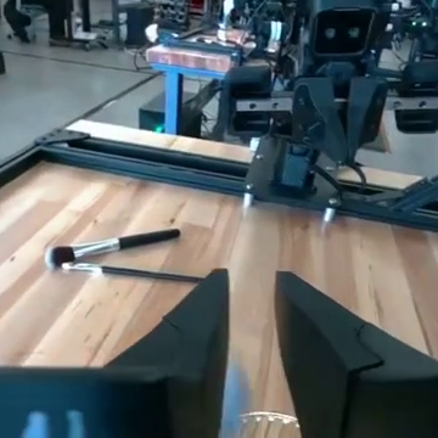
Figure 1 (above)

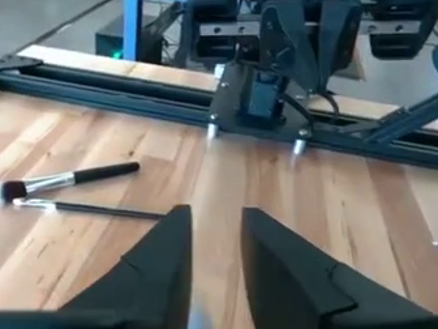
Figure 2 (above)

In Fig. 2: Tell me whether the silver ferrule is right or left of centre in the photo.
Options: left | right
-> left
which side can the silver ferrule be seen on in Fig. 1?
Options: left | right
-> left
